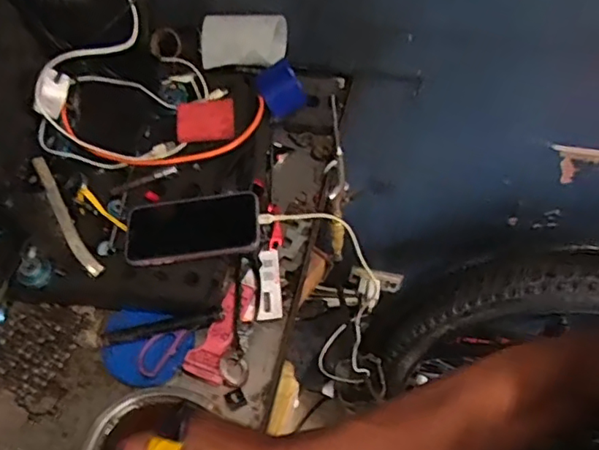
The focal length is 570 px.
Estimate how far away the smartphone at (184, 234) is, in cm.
64.7
